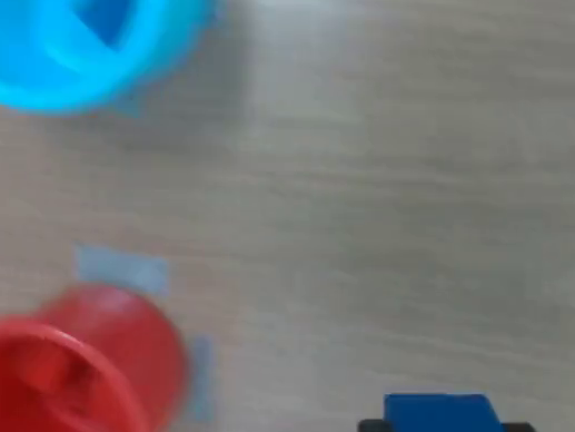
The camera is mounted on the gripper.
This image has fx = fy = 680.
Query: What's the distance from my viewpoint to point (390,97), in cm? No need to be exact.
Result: 29
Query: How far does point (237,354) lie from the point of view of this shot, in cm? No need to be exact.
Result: 33
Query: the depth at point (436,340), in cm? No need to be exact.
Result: 31
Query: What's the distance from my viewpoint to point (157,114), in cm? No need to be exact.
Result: 31
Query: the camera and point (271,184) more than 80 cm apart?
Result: Nope.
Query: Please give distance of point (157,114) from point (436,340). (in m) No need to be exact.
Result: 0.16
